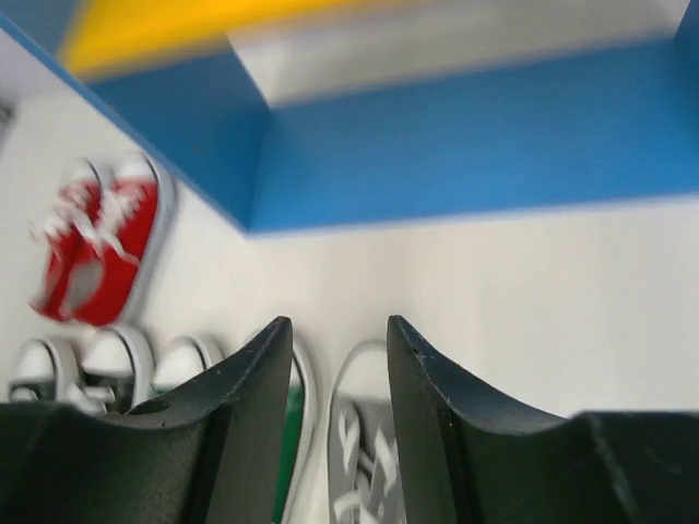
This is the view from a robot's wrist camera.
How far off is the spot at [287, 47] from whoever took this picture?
63.4 cm
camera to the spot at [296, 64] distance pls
61.4 cm
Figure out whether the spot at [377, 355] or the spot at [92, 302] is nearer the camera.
The spot at [377, 355]
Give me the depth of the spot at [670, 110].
42.2 cm
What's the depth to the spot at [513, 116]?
47.0 cm
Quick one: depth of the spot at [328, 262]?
48.2 cm
